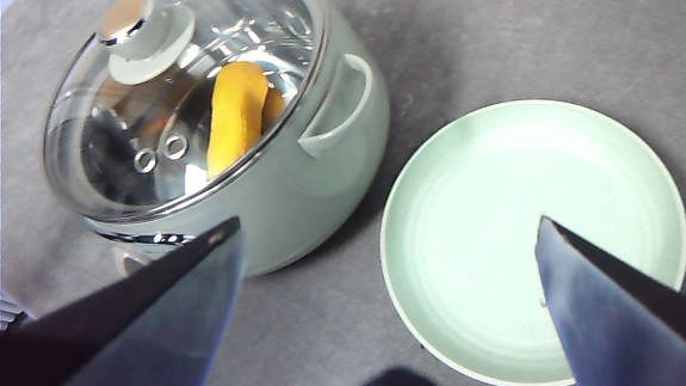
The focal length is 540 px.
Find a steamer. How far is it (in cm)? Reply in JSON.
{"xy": [298, 163], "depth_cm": 35.3}
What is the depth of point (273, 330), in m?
0.416
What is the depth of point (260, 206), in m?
0.354
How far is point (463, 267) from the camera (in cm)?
38.2
